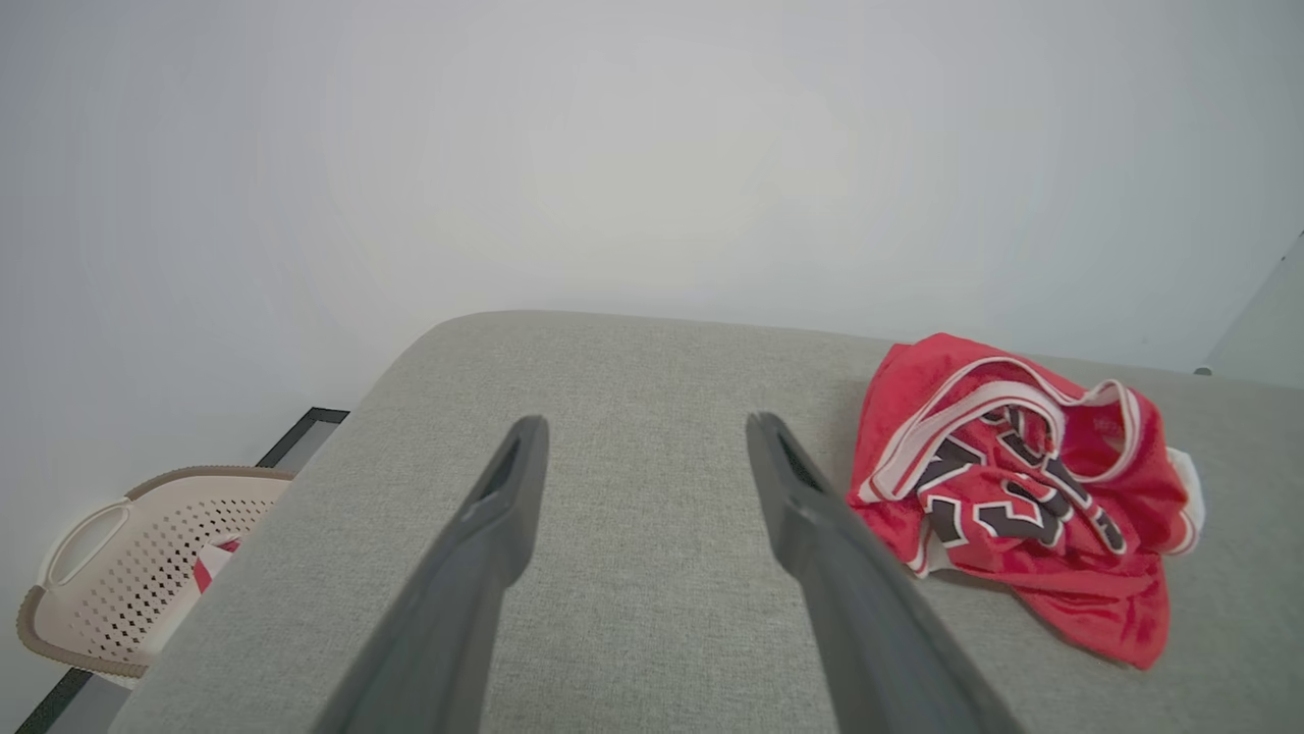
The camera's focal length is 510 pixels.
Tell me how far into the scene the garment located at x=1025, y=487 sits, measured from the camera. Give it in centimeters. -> About 25cm from the camera.
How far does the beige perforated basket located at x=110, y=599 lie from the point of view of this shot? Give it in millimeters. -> 526mm.
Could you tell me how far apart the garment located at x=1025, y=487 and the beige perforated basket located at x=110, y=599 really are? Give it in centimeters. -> Close to 87cm.
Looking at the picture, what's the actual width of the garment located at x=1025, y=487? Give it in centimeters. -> I'd estimate 12cm.
